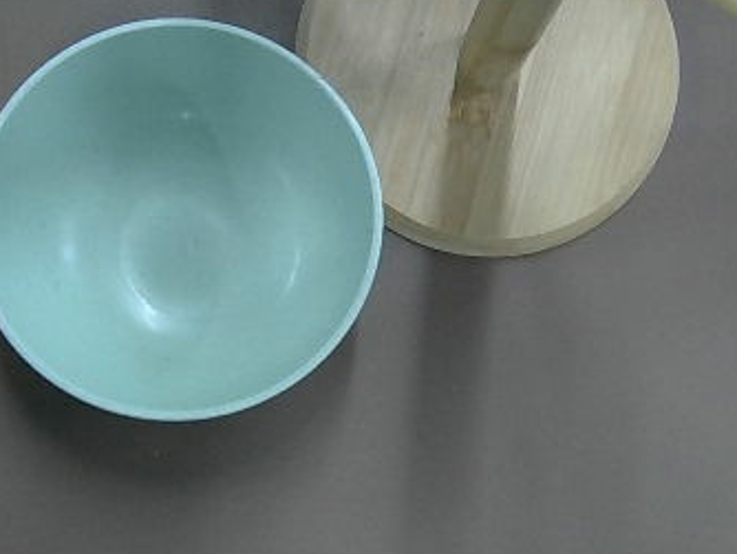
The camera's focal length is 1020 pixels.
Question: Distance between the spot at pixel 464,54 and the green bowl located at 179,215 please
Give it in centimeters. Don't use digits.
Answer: Twelve centimetres

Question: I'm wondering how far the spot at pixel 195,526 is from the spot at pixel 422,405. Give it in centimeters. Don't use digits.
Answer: Ten centimetres

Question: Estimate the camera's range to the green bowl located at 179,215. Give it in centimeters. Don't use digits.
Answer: Thirty-nine centimetres

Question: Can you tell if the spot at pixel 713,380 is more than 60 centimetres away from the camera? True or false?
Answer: False

